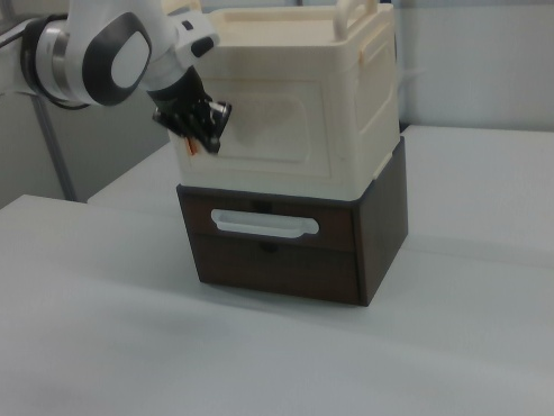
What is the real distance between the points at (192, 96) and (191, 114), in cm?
4.1
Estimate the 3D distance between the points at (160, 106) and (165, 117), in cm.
7.3
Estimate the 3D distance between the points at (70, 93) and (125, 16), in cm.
11.3
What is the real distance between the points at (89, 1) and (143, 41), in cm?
7.3
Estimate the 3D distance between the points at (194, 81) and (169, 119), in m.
0.110
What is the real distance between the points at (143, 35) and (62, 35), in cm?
9.3
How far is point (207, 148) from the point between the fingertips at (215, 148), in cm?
1.8
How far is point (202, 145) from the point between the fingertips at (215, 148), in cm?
2.7
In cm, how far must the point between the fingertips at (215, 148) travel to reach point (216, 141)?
3.1
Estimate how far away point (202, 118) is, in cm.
101.2
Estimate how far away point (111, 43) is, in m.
0.787
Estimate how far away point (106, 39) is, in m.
0.786
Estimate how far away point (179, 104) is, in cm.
95.7
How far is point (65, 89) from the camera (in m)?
0.814
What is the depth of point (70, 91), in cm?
81.4
